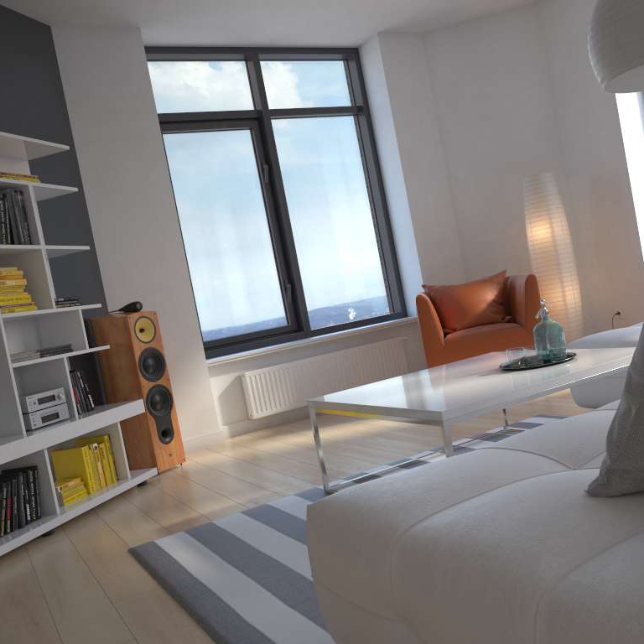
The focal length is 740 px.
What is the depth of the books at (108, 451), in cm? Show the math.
Endpoints: (77, 438), (117, 480)
Actual size ≈ 33.3 cm
Size in pixels = √((117 - 77)² + (480 - 438)²) = 58 px
Distance = focal length · actual size / size in pixels = 740 · 33.3 / 58 = 424.9 cm
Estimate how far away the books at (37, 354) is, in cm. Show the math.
Endpoints: (10, 359), (72, 347)
Actual size ≈ 34.3 cm
Size in pixels = √((72 - 10)² + (359 - 347)²) = 63 px
Distance = focal length · actual size / size in pixels = 740 · 34.3 / 63 = 402.9 cm
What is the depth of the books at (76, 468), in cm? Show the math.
Endpoints: (87, 445), (87, 493)
Actual size ≈ 25.8 cm
Size in pixels = 493 - 445 = 48 px
Distance = focal length · actual size / size in pixels = 740 · 25.8 / 48 = 397.8 cm
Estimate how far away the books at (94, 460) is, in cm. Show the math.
Endpoints: (77, 442), (99, 489)
Actual size ≈ 28.7 cm
Size in pixels = √((99 - 77)² + (489 - 442)²) = 52 px
Distance = focal length · actual size / size in pixels = 740 · 28.7 / 52 = 408.4 cm
